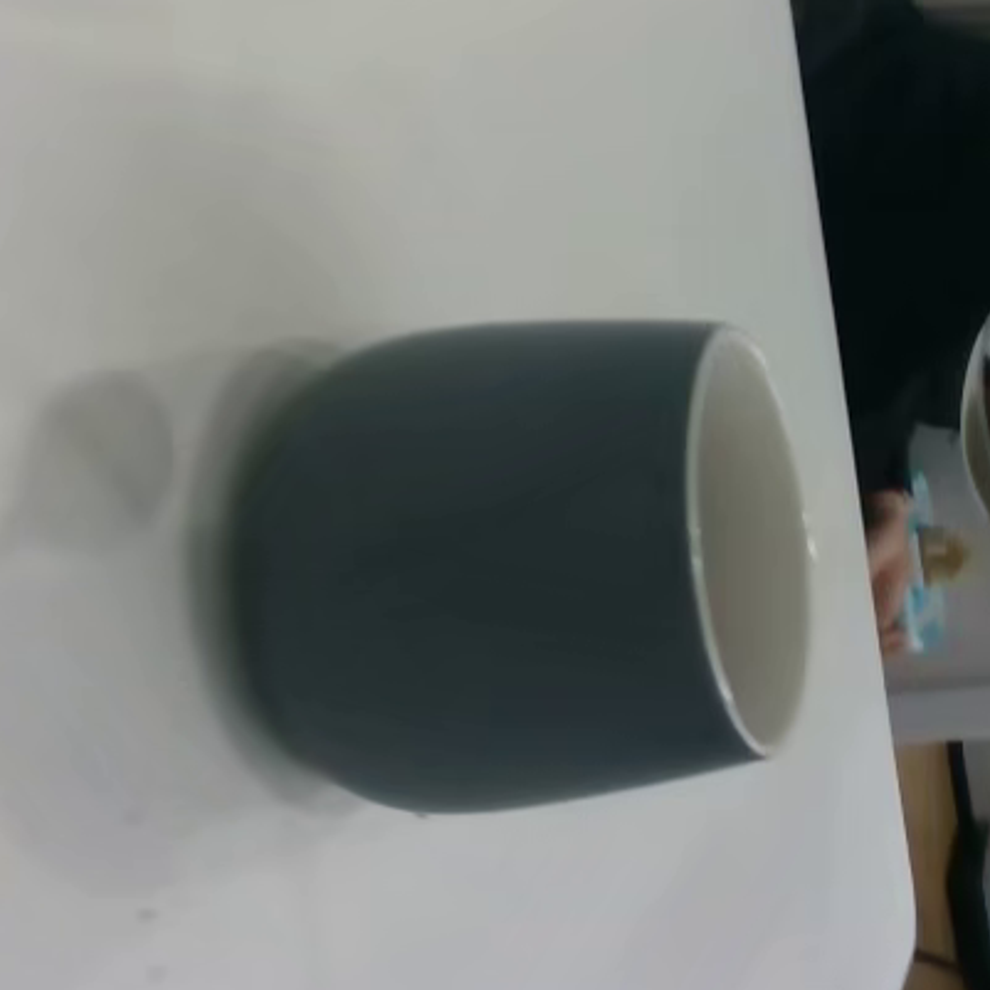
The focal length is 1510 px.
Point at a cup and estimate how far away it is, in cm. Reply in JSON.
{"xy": [499, 561], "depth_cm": 24.1}
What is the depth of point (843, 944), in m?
0.693
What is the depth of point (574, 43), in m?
0.464
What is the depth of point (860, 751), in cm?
76.8
